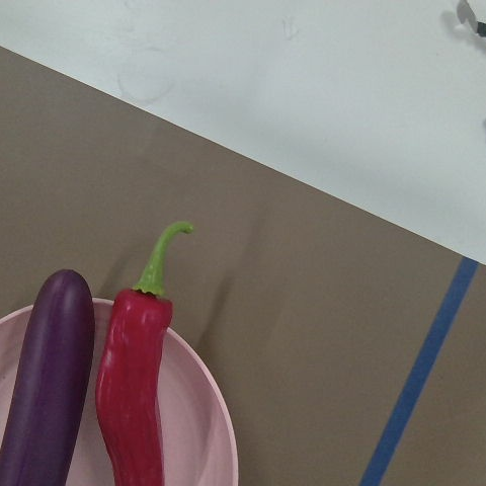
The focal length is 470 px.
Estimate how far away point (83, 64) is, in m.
0.484
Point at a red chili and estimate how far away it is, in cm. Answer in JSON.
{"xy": [141, 316], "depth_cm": 25.4}
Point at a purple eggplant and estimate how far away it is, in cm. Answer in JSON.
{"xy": [51, 385], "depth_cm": 25.4}
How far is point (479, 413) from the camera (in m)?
0.282
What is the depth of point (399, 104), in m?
0.429
